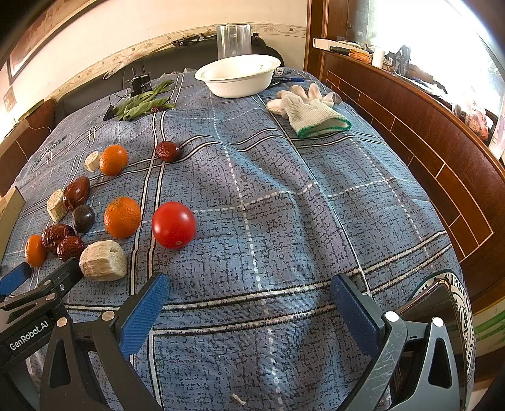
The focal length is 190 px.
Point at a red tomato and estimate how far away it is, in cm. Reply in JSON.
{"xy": [174, 224], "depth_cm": 11.1}
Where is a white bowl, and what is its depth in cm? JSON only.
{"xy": [237, 71], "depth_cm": 30.4}
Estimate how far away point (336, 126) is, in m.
0.19
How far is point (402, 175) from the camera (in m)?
0.16
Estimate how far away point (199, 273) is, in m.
0.11
